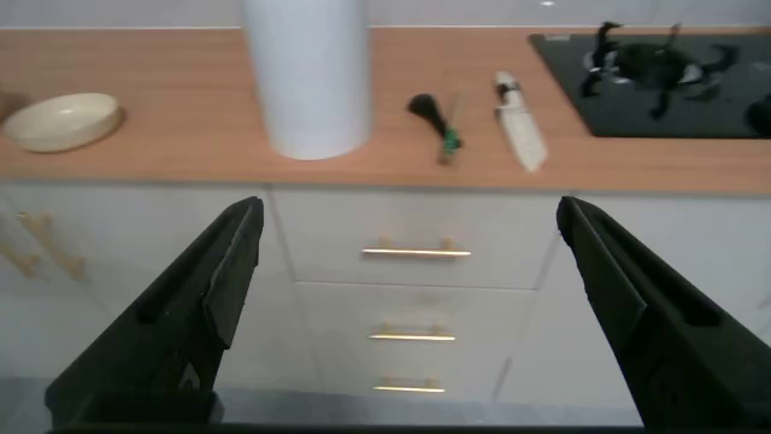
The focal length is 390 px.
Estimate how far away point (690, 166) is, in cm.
45.2
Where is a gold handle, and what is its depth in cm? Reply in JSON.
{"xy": [36, 224], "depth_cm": 54.9}
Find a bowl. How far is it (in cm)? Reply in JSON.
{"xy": [39, 121], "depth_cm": 52.7}
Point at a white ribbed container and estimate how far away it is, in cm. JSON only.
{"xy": [306, 34], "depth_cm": 37.1}
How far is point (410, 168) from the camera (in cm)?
44.5
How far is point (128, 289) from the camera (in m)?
0.647
